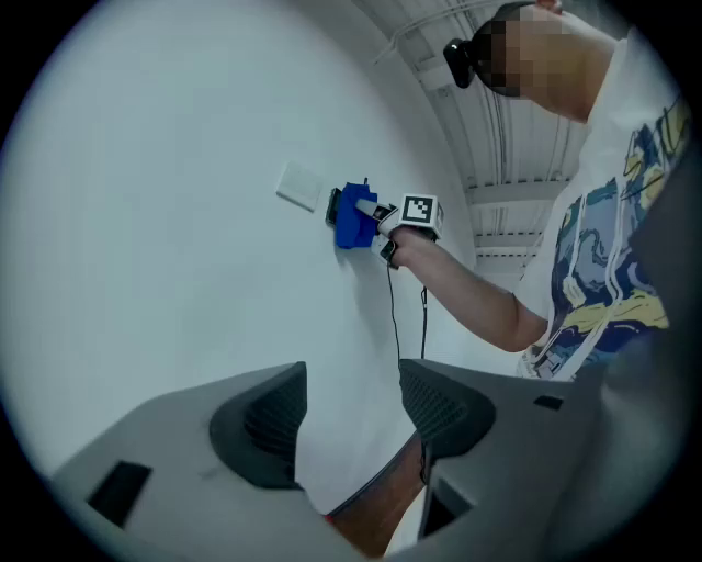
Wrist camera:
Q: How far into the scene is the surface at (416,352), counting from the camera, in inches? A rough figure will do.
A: 26
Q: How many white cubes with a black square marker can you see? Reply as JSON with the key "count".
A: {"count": 1}
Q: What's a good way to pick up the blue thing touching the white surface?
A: Pinch it gently by its sides.
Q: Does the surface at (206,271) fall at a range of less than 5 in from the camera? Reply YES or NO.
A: NO.
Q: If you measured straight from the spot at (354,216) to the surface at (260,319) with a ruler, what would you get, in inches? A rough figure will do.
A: 12
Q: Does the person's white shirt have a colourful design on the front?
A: Yes, the white shirt has a colourful design on its front.
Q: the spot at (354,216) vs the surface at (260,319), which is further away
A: spot at (354,216)
